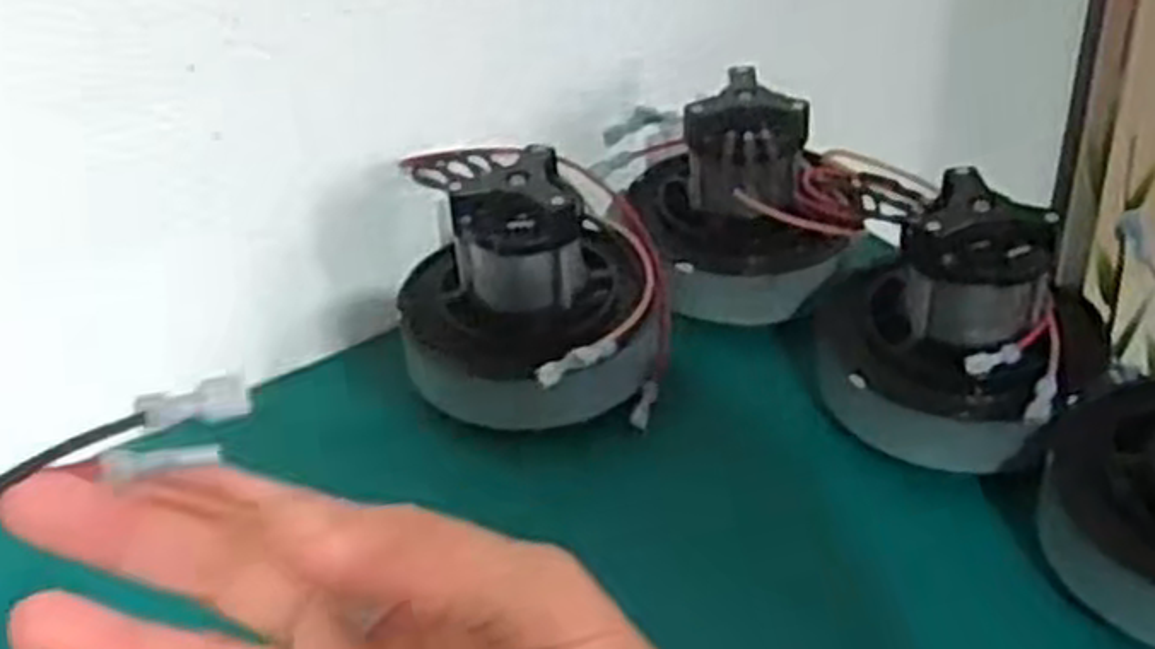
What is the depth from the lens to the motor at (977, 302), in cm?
55.7
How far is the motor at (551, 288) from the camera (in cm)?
61.9
